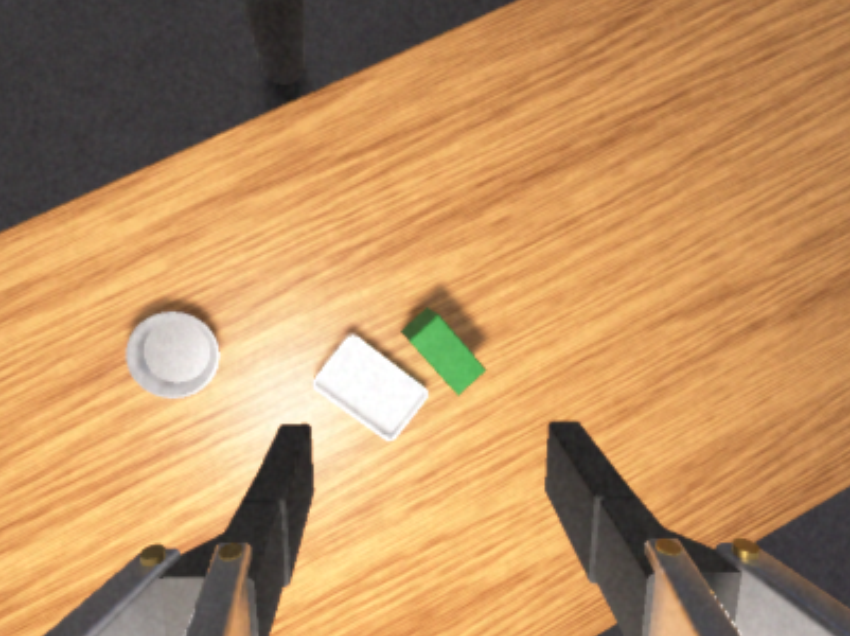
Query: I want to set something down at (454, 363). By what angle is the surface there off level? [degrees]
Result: 0 degrees
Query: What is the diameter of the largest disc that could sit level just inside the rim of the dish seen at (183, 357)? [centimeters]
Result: 7.1 centimeters
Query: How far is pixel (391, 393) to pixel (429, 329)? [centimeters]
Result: 8.7 centimeters
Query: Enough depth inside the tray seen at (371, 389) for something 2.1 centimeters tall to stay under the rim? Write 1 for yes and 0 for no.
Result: 0
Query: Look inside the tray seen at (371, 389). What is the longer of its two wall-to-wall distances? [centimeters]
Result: 9.1 centimeters
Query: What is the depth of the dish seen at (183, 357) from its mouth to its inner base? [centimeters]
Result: 1.5 centimeters
